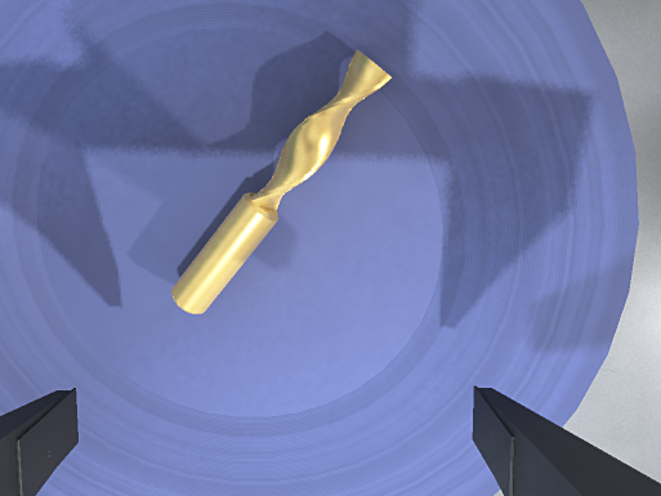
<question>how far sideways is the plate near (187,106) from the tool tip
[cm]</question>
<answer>Left 2.7 centimeters</answer>
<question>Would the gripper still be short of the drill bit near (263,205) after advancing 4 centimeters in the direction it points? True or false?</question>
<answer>False</answer>
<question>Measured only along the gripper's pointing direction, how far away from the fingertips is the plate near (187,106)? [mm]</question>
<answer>Approx. 28 millimeters</answer>
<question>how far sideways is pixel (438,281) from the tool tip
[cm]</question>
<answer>Right 4.9 centimeters</answer>
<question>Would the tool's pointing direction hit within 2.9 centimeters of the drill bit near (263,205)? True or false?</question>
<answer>False</answer>
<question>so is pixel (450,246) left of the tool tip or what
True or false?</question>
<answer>False</answer>
